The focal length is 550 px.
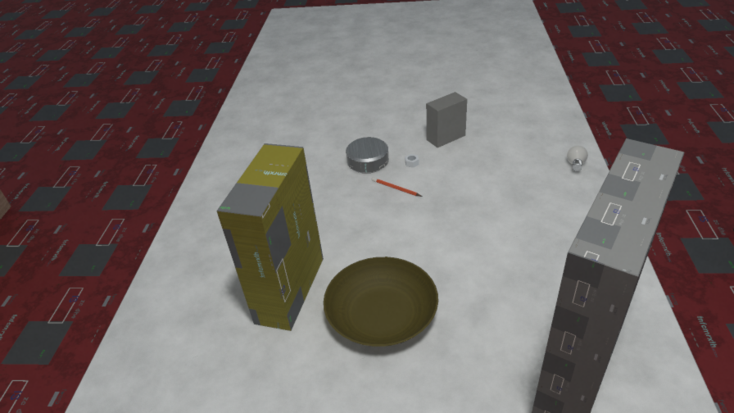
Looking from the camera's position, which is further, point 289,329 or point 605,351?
point 289,329

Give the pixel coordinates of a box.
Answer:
(446, 119)

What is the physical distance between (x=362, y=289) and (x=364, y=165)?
11.96 inches

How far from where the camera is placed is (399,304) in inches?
32.62

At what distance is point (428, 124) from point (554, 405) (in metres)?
0.650

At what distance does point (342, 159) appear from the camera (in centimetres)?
113.4

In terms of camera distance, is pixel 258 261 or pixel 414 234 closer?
pixel 258 261

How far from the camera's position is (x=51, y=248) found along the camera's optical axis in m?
2.216

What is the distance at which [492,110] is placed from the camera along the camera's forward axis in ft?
4.056

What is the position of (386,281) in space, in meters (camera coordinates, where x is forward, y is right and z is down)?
(0.860, 0.030, 0.117)

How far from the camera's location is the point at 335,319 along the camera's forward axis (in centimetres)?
79.5

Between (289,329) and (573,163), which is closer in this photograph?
(289,329)

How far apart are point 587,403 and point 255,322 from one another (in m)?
0.465

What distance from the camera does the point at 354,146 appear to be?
1105mm

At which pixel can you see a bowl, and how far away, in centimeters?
(380,301), 83.5 centimeters

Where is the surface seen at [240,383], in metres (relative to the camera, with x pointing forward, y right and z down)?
(0.750, -0.172, 0.241)

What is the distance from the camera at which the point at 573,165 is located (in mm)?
1028

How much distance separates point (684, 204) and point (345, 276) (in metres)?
1.804

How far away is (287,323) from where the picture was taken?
31.44 inches
